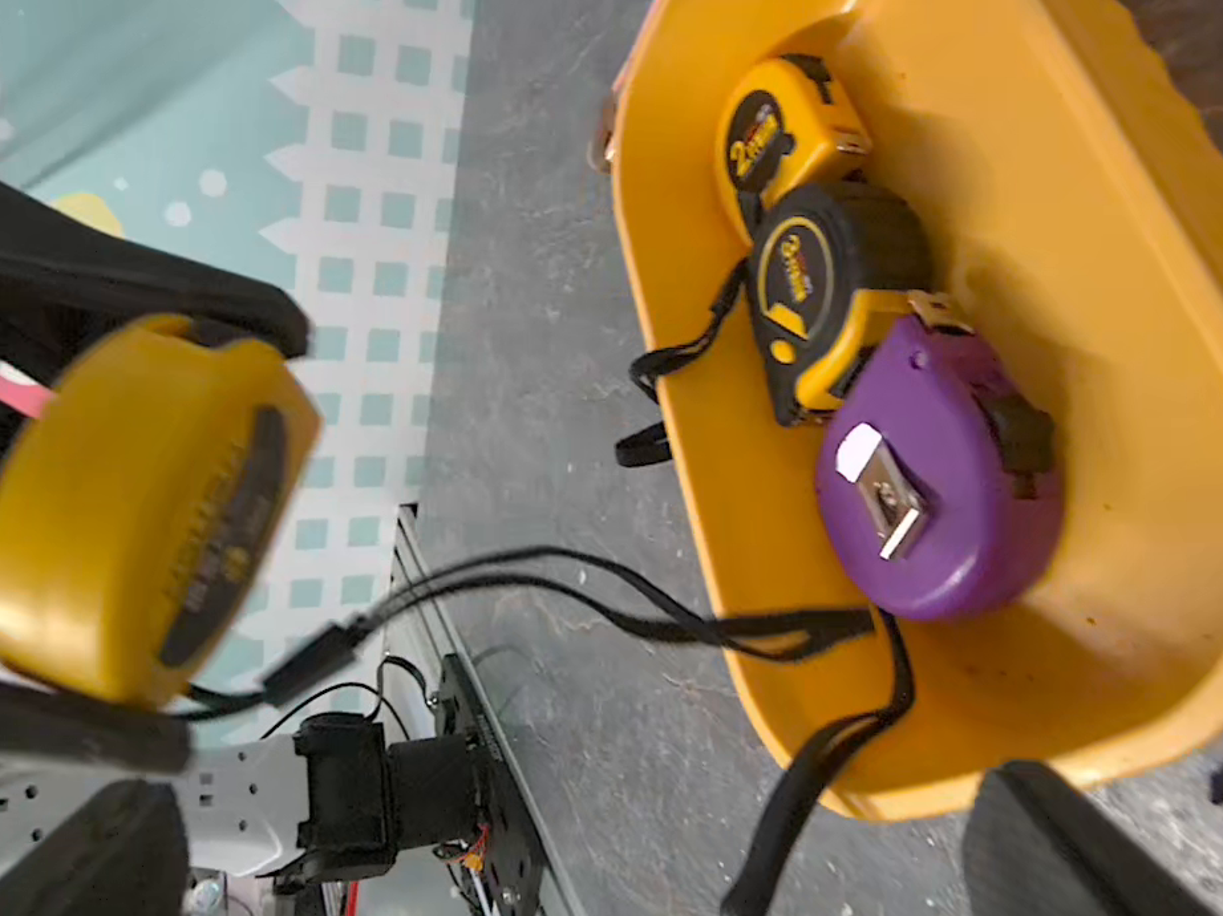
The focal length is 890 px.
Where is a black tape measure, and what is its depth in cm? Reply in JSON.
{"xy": [845, 272], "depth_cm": 27.0}
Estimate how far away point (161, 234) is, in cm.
74.2
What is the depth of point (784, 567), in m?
0.279
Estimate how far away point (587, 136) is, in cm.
53.0
